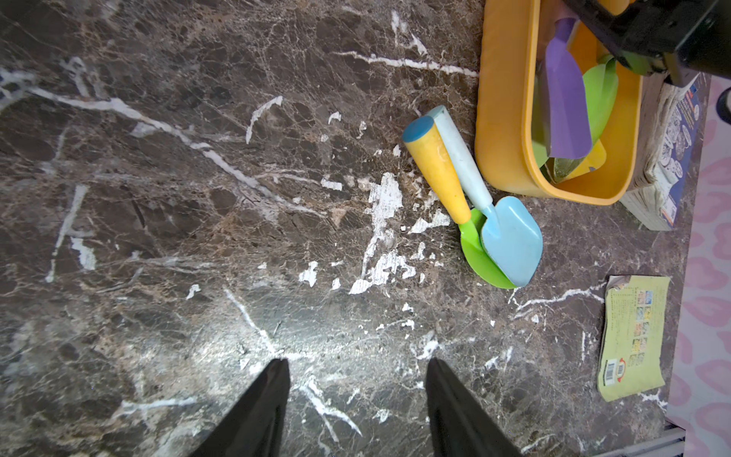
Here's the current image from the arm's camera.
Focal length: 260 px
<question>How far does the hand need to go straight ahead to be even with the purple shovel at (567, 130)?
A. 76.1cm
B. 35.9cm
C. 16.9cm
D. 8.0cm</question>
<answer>C. 16.9cm</answer>
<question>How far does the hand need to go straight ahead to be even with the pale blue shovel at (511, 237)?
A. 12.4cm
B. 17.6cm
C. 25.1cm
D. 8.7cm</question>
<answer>B. 17.6cm</answer>
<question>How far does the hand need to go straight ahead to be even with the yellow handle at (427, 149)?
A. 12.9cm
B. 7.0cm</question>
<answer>A. 12.9cm</answer>
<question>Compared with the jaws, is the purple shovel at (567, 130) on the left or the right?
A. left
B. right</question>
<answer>B. right</answer>
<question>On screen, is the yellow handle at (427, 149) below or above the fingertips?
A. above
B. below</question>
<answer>A. above</answer>
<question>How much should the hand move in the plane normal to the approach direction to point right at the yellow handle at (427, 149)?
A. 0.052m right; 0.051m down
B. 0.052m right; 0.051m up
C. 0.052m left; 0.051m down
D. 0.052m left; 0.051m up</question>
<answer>B. 0.052m right; 0.051m up</answer>
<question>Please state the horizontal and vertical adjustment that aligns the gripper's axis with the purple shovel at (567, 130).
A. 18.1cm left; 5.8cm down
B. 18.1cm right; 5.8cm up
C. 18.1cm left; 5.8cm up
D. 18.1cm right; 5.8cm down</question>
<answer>B. 18.1cm right; 5.8cm up</answer>
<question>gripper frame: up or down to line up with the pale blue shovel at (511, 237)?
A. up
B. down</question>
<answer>B. down</answer>
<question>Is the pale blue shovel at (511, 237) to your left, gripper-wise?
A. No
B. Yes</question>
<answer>A. No</answer>
